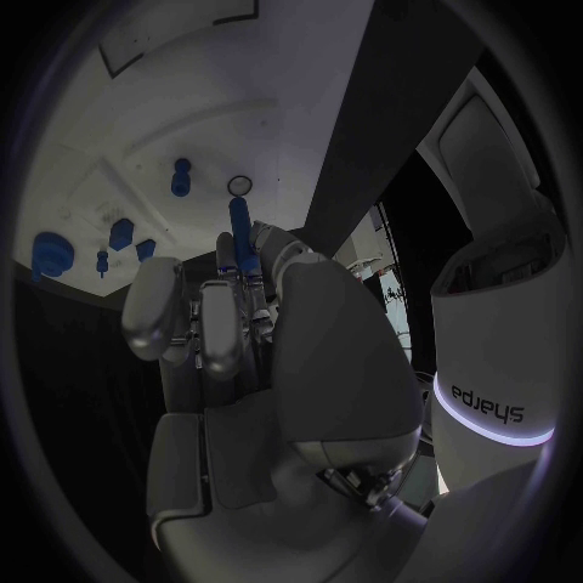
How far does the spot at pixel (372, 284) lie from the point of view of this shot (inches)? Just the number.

60.3

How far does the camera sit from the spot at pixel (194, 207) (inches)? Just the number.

5.2

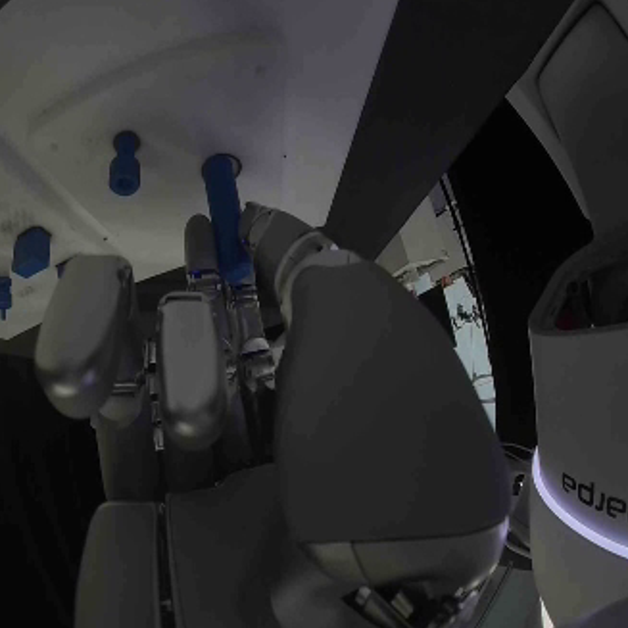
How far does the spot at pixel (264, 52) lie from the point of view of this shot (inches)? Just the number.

3.1

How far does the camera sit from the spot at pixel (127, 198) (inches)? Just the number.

4.4

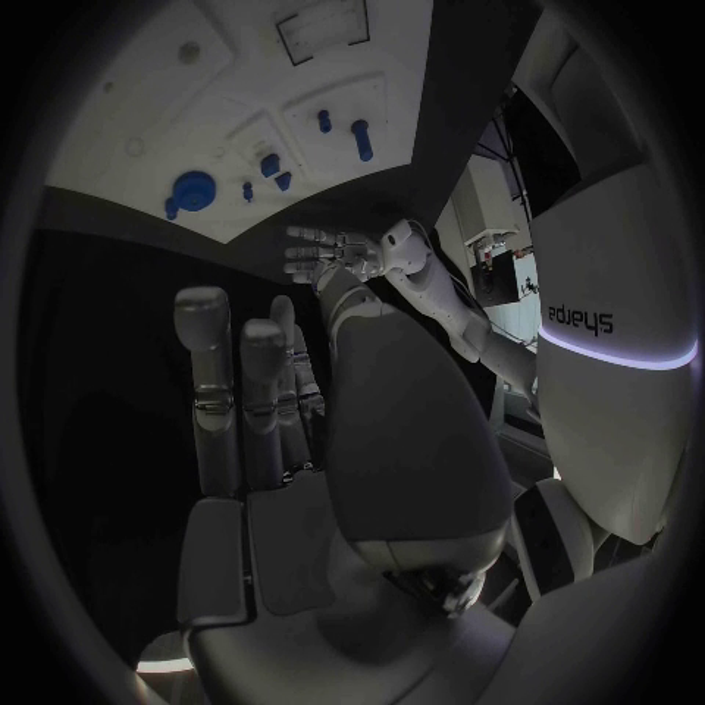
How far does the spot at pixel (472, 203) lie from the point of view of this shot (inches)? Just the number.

46.6

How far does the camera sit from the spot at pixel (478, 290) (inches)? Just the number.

58.2

